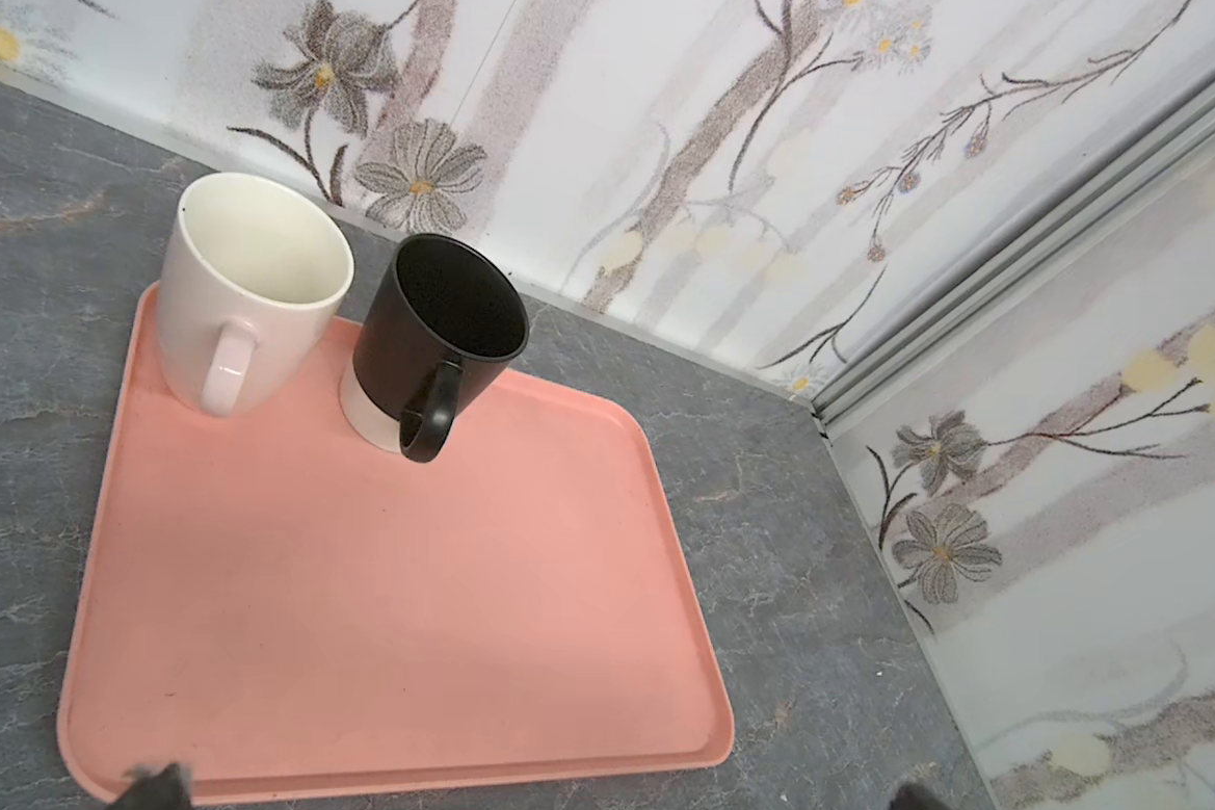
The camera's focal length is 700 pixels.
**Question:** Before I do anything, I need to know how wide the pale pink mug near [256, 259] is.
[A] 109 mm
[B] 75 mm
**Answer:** [B] 75 mm

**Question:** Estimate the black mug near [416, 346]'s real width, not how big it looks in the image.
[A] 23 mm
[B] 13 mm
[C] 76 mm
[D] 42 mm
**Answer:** [C] 76 mm

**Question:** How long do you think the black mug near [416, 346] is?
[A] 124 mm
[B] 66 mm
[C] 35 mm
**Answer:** [A] 124 mm

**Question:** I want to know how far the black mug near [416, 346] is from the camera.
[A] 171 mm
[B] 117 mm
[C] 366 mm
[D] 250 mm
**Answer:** [C] 366 mm

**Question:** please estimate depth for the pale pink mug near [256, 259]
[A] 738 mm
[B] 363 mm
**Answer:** [B] 363 mm

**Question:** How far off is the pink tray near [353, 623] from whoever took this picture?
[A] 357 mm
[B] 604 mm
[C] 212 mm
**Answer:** [A] 357 mm

